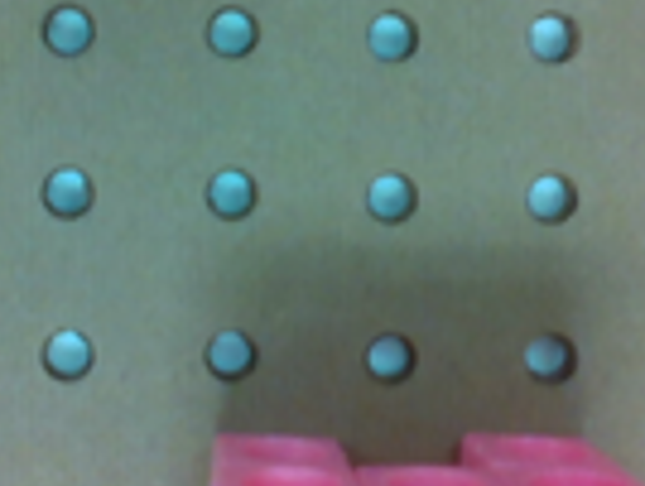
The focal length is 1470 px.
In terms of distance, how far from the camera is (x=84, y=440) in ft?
0.752

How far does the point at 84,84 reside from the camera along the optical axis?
0.225 m

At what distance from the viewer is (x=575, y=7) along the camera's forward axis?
0.761ft

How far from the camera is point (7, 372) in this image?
0.745ft

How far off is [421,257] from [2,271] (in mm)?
65

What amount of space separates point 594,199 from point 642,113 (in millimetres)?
16

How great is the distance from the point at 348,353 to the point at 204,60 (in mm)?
51

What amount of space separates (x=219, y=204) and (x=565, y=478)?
0.067 meters

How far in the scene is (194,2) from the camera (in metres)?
0.226

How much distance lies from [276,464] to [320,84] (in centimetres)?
5.9

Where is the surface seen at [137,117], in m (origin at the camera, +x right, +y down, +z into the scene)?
(-0.029, -0.019, 0.226)

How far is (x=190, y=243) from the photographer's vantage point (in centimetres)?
22.8

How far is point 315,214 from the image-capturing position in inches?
9.06

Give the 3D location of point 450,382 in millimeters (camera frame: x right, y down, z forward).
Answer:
(20, 22, 234)

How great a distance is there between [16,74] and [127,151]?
2.1 centimetres

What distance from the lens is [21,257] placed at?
226 mm

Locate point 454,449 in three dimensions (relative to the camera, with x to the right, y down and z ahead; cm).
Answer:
(2.1, 3.2, 23.5)

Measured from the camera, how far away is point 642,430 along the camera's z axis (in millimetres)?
238
